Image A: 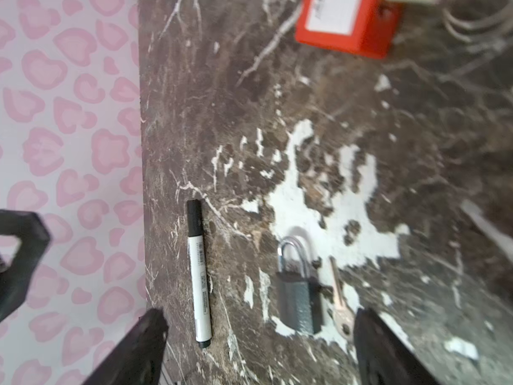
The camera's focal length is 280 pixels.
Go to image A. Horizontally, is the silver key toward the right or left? right
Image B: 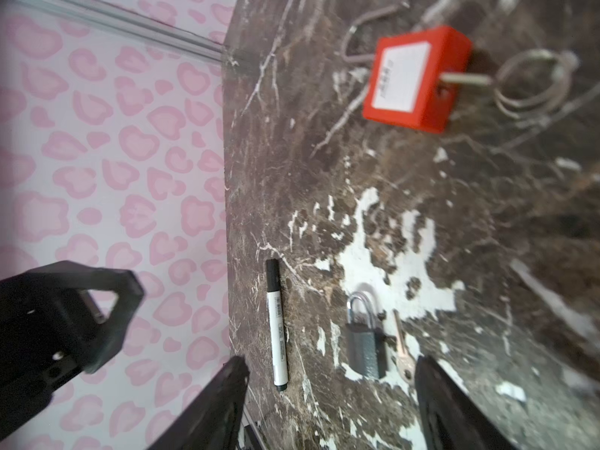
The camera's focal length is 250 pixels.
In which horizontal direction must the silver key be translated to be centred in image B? left
